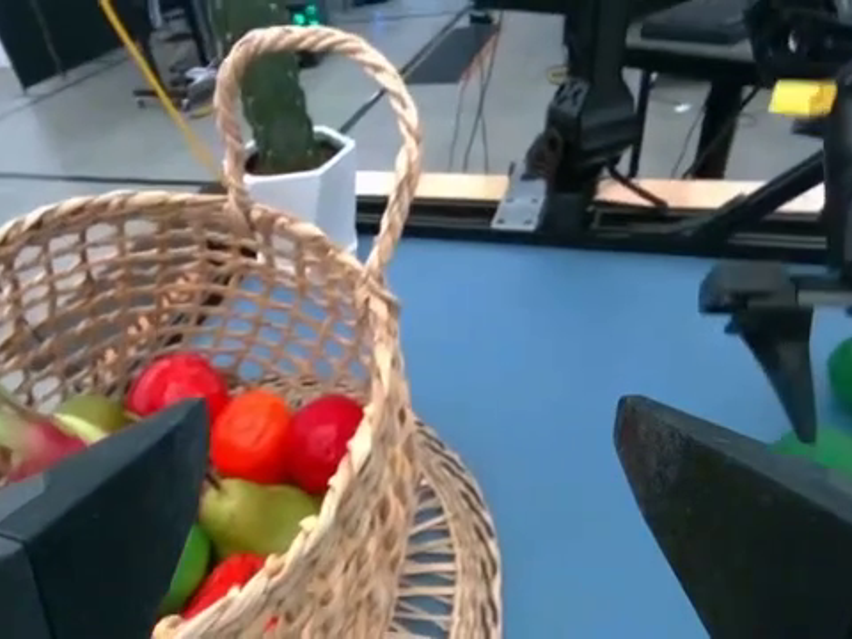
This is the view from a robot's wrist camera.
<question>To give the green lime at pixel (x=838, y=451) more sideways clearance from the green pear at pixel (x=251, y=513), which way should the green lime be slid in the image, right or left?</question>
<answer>right</answer>
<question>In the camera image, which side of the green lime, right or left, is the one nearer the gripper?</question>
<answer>left</answer>
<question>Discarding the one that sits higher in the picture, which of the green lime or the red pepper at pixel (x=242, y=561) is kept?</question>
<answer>the red pepper</answer>
